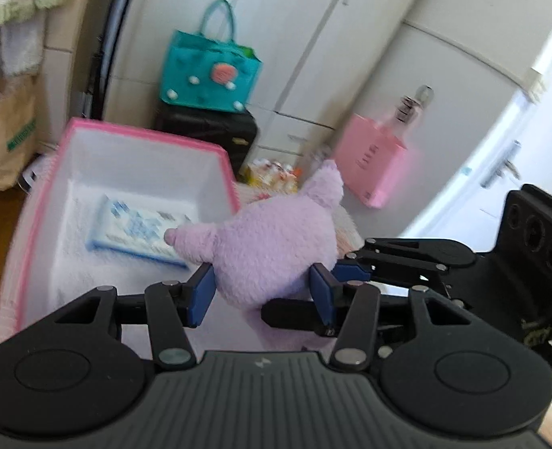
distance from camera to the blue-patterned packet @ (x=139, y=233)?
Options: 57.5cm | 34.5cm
34.5cm
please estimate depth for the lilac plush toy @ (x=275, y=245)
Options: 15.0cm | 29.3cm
15.0cm
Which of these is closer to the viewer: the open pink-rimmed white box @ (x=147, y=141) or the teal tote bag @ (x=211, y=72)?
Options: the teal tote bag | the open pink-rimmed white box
the open pink-rimmed white box
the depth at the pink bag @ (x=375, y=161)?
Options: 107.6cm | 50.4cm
107.6cm
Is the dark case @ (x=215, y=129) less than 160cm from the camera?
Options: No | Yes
Yes
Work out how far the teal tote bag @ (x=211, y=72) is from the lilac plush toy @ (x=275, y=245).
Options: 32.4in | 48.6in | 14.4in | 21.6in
32.4in
